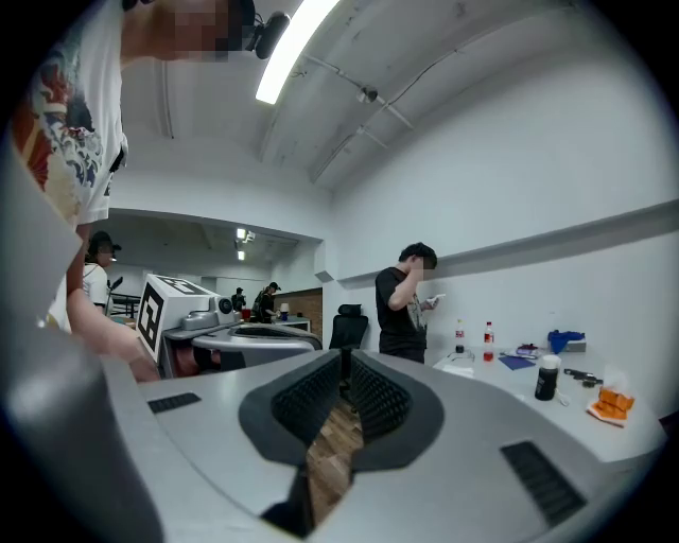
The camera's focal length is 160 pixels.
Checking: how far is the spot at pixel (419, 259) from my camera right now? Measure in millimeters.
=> 1051 mm
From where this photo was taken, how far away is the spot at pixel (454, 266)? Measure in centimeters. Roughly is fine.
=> 117 cm
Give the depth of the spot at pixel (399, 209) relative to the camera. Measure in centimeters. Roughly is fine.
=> 151 cm
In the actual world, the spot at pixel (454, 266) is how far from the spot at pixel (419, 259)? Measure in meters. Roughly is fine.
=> 0.42 m
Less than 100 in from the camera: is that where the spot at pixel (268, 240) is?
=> no
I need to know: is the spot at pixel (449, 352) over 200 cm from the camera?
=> no
